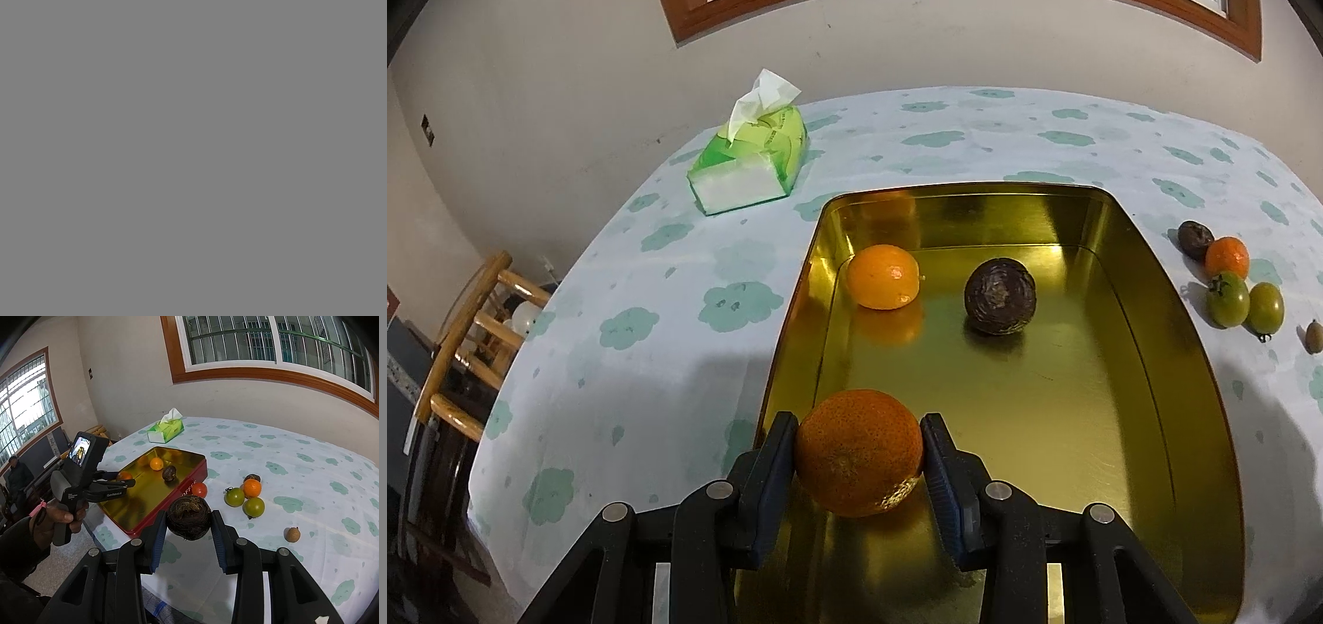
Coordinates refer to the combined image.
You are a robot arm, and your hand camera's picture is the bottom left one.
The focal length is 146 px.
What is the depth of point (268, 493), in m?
0.28
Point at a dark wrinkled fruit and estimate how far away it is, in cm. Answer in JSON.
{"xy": [189, 517], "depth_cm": 11.3}
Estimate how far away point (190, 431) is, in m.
0.61
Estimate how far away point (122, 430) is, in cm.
185.6
